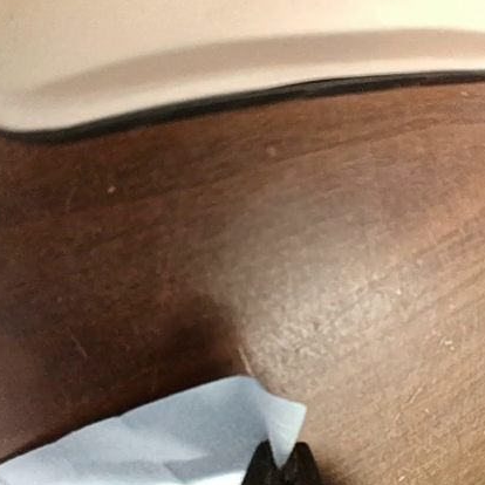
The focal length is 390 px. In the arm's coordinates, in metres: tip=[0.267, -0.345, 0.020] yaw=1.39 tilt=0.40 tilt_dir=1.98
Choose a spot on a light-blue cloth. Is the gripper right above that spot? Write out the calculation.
Light-blue cloth: pixel (127, 460)
Going straight down, the gripper lands at: (268, 433)
Error right in the picture ≈ -0.040 m
Error up in the picture ≈ 0.000 m
Picture right, in the arm's axes = (cos(yaw), sin(yaw)) = (cos(1.39), sin(1.39)) = (0.180, 0.984)
Picture up, in the arm's axes = (-sin(yaw), cos(yaw)) = (-0.984, 0.180)
Move = error right × picture right + error up × picture up = -0.040 × (0.180, 0.984) + 0.000 × (-0.984, 0.180) = (-0.007, -0.039) m
Target = tip + move = (0.267, -0.345) + (-0.007, -0.039) = (0.260, -0.384) m
Distance to move = √((-0.007)² + (-0.039)²) = 0.040 m
Lined up (within 0.02 m)? 0.040 ≥ 0.02, so no
